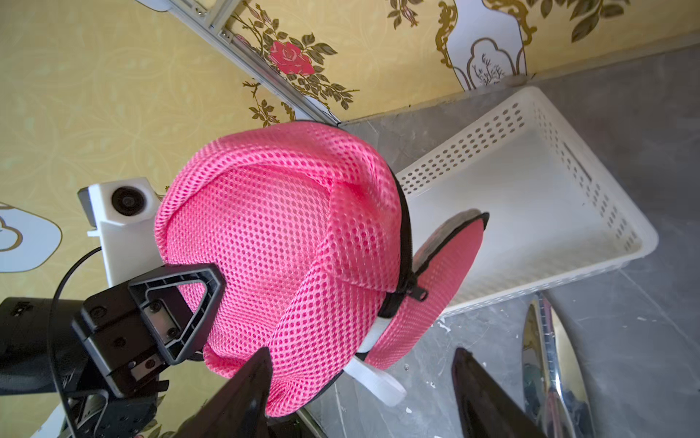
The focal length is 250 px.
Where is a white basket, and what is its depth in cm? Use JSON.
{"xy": [518, 168], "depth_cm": 41.3}
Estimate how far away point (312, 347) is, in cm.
12.7
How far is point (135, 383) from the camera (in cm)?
17.5
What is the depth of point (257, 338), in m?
0.16
